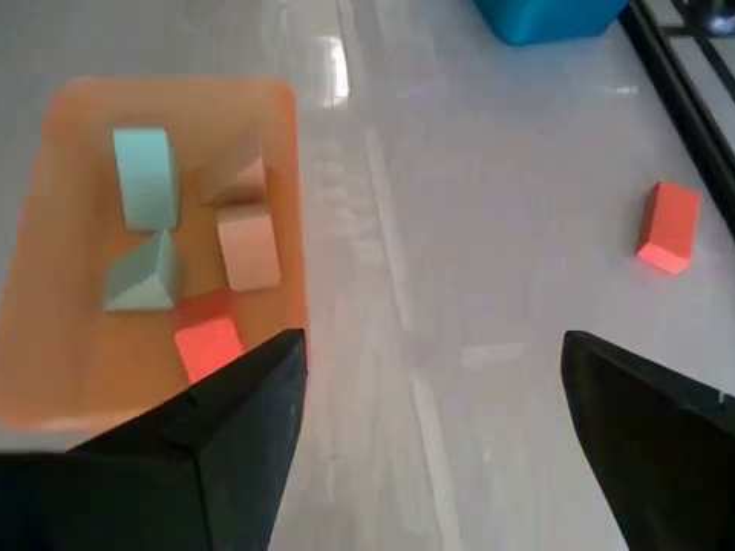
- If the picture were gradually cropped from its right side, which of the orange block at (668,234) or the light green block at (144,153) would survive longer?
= the light green block
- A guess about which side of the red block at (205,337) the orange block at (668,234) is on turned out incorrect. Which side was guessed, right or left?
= left
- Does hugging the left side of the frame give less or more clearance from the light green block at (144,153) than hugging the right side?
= less
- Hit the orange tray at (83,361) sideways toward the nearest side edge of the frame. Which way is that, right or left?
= left
